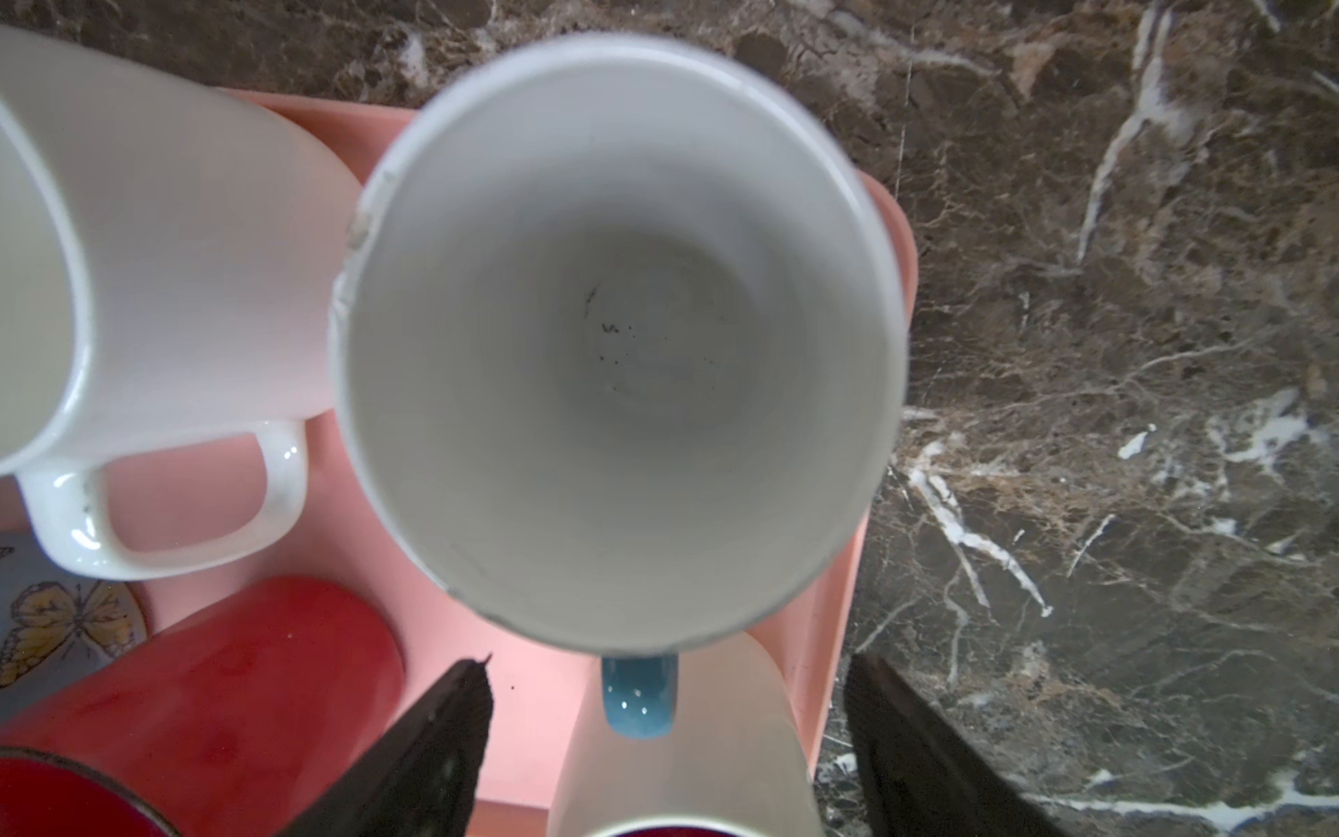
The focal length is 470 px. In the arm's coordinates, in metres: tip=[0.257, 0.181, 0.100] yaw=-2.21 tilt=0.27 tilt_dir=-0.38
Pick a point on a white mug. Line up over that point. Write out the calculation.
White mug: at (178, 204)
Where the gripper would land: (664, 683)
Gap right in the picture ~ -0.101 m
Gap up in the picture ~ 0.089 m
Picture right, in the arm's axes = (cos(yaw), sin(yaw)) = (cos(-2.21), sin(-2.21)) = (-0.597, -0.803)
Picture up, in the arm's axes = (-sin(yaw), cos(yaw)) = (0.803, -0.597)
Move = gap right * picture right + gap up * picture up = -0.101 * (-0.597, -0.803) + 0.089 * (0.803, -0.597) = (0.132, 0.028) m
Goal = tip + move = (0.257, 0.181) + (0.132, 0.028) = (0.389, 0.209) m
Length of the move = sqrt(0.132**2 + 0.028**2) = 0.135 m
Lined up before the move (within 0.02 m)? 0.135 >= 0.02, so no
